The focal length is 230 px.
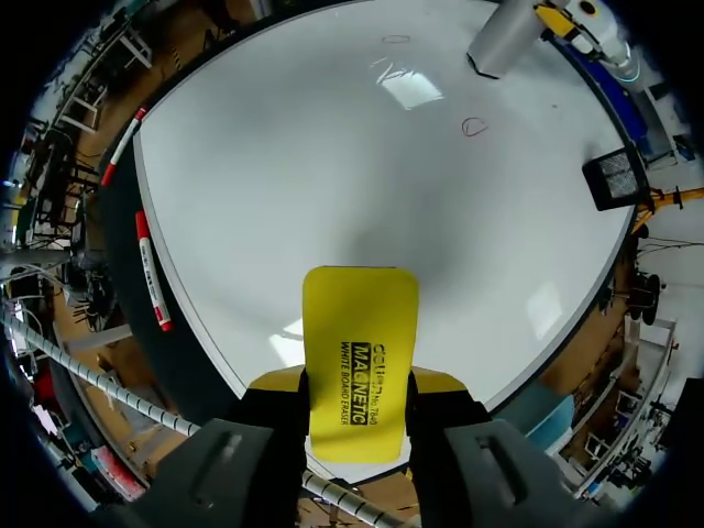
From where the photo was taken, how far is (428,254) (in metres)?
0.189

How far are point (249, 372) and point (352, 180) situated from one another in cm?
19.9

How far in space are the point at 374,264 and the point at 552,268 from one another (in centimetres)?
20.4

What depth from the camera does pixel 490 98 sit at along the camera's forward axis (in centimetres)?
18.7

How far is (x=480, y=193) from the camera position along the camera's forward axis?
18.9 cm

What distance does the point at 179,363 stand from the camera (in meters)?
0.189

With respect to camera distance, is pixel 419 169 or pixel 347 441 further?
pixel 419 169

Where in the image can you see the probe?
(506, 37)

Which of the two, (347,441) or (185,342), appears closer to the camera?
(347,441)

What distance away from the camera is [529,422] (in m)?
0.199

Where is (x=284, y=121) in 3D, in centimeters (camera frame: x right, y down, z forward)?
(-7.2, -14.4, 18.5)

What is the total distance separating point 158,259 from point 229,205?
0.368ft

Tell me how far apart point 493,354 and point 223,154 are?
336 millimetres

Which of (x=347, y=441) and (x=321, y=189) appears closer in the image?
(x=347, y=441)

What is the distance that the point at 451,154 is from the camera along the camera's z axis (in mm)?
188

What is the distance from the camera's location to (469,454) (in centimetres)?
4.1

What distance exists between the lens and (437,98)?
0.611 feet

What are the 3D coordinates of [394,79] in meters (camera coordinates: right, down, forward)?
(0.039, -0.203, 0.185)
